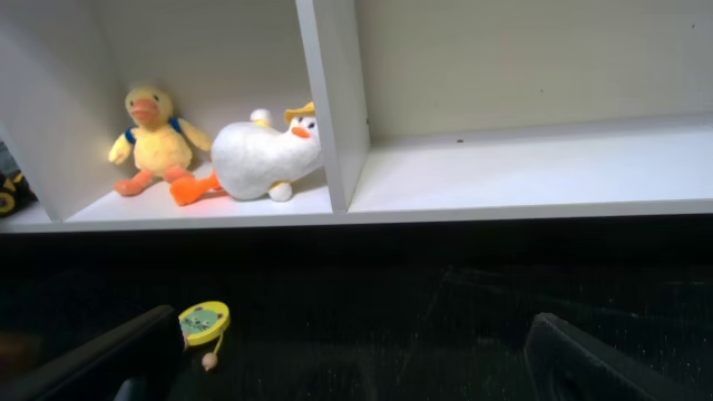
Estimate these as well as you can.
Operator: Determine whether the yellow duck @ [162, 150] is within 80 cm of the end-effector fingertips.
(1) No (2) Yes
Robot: (2)
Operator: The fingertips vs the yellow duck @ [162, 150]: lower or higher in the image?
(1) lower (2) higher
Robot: (1)
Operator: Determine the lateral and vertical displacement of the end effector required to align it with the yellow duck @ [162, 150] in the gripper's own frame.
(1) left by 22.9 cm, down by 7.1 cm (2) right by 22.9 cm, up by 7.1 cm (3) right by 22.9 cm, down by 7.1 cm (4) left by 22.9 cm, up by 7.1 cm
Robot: (1)
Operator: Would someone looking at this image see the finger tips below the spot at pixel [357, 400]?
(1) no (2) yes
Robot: (1)
